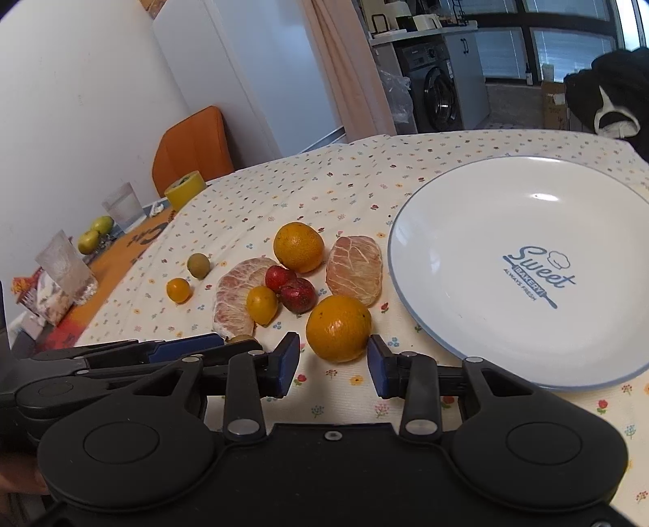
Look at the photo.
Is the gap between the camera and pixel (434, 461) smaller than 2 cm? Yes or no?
no
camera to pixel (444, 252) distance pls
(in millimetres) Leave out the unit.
200
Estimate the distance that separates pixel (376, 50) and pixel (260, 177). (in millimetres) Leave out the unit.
1209
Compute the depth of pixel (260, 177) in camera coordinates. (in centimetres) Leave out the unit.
48.4
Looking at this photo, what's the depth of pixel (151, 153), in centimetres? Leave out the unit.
109.5
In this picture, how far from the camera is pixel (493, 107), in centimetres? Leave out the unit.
208.4
